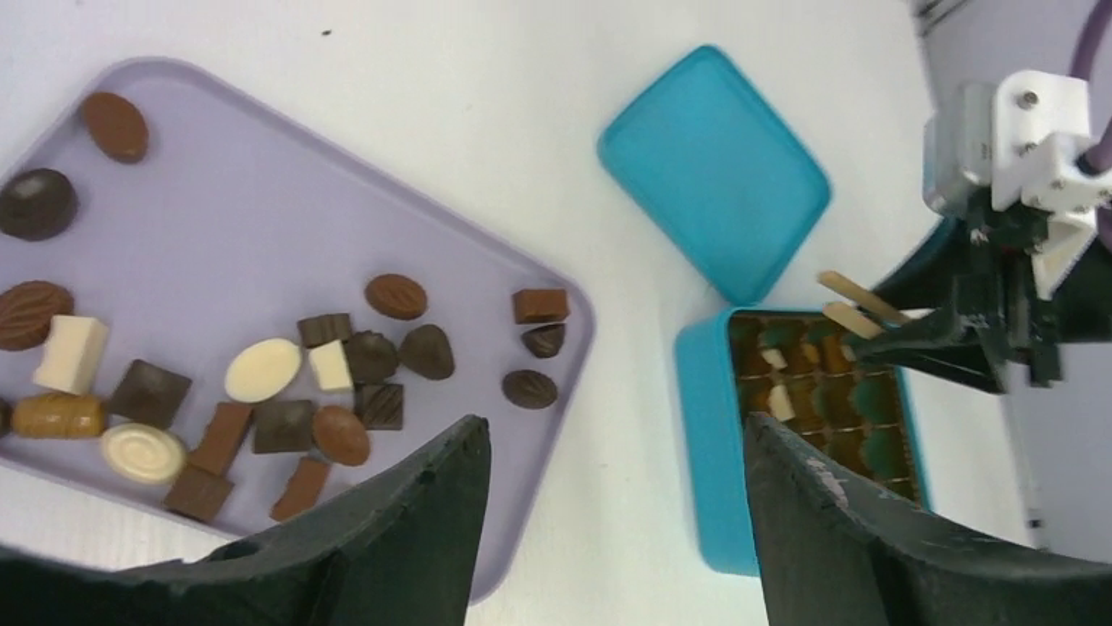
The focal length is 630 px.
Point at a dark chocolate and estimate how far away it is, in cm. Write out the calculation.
Pixel: (151, 391)
Opposite edges: (138, 422), (160, 366)
Apparent span = sqrt((160 - 138)^2 + (422 - 366)^2) = 60 px
Real span ≈ 2.7 cm
Depth = focal length * real span / apparent span = 630 * 2.7 / 60 = 28.4 cm
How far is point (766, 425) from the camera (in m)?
0.131
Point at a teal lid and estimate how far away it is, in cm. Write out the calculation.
Pixel: (701, 151)
Opposite edges: (646, 91), (794, 252)
Apparent span = sqrt((794 - 646)^2 + (252 - 91)^2) = 219 px
Real span ≈ 18.7 cm
Depth = focal length * real span / apparent span = 630 * 18.7 / 219 = 53.8 cm
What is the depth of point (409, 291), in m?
0.370
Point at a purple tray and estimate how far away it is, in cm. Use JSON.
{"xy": [232, 238], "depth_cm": 34.3}
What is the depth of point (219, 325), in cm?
33.0
